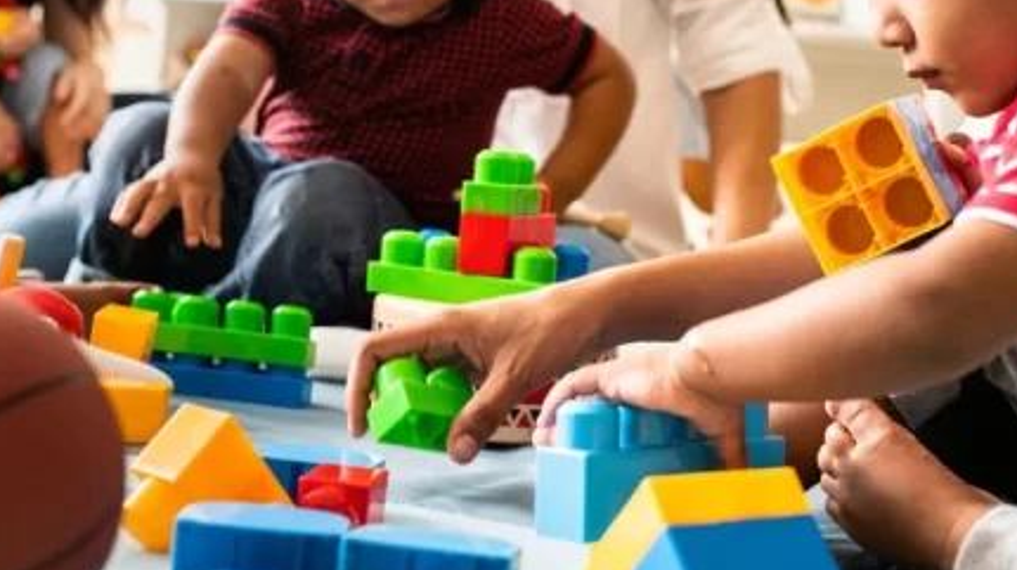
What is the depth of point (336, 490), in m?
0.938
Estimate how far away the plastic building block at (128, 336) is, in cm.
137.6
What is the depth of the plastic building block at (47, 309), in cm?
123.1
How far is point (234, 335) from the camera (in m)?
1.446
